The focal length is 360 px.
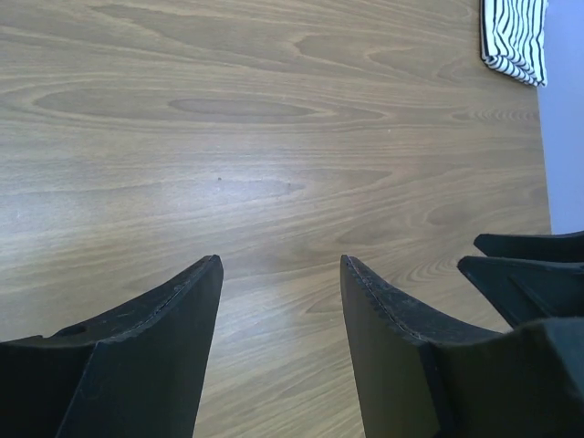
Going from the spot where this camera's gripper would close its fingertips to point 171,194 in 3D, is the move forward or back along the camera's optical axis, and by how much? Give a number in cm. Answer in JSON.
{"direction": "forward", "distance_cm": 15.3}

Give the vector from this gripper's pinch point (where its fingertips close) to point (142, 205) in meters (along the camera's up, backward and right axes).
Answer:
(0.031, -0.141, -0.118)

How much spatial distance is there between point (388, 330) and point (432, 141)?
473 millimetres

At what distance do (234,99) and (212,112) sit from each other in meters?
0.027

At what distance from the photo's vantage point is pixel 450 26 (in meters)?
0.530

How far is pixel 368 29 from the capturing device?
43.6 centimetres

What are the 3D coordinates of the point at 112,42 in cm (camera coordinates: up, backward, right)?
(14.5, -28.2, -14.5)

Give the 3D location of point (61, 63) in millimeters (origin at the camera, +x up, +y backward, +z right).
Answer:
(120, -264, -174)

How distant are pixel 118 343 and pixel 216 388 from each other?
28.6 cm

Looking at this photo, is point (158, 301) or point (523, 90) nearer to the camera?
point (158, 301)

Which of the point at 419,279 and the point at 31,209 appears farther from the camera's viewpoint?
the point at 419,279

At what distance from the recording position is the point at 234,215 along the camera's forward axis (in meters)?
0.333

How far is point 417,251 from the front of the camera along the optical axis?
46.8 cm

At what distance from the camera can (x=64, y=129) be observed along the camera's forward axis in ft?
0.862

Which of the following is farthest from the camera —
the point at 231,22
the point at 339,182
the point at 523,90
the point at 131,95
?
the point at 523,90

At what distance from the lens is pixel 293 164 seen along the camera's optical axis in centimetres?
36.9

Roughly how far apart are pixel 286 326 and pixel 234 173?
15.9cm

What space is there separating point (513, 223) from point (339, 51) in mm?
424

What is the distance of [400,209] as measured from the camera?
0.454m

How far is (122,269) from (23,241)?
2.68 inches

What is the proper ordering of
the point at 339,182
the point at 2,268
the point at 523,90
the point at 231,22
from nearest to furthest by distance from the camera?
1. the point at 2,268
2. the point at 231,22
3. the point at 339,182
4. the point at 523,90

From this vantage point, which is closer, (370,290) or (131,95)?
(370,290)

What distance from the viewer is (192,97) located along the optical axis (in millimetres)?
316

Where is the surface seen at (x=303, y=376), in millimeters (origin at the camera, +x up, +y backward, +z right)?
(-157, -367, 9)

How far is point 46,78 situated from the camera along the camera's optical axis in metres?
0.258

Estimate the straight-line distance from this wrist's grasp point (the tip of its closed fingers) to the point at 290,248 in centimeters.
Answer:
21.5

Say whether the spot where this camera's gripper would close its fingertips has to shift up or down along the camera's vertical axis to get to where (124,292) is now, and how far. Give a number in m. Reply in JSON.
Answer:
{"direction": "down", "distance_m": 0.038}
